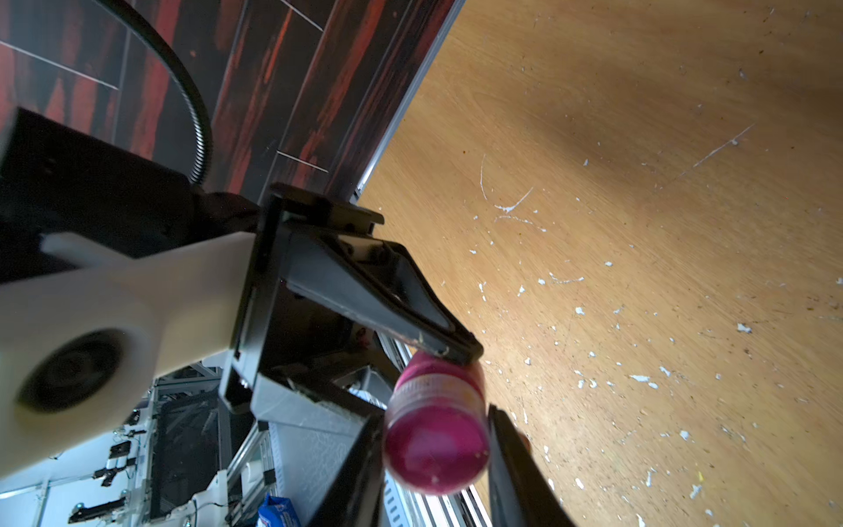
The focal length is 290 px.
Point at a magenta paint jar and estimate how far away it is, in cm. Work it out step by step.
Location: (434, 434)
Endpoints: (385, 419), (486, 426)
Span in pixels = sqrt((486 - 385)^2 + (426 - 419)^2) = 101 px
Real span: about 2.8 cm
Distance from the camera = focal length * real span / span in pixels = 290 * 2.8 / 101 = 8.0 cm
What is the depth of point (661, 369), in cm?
25.2
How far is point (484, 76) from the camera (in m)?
0.435
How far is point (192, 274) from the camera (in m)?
0.109
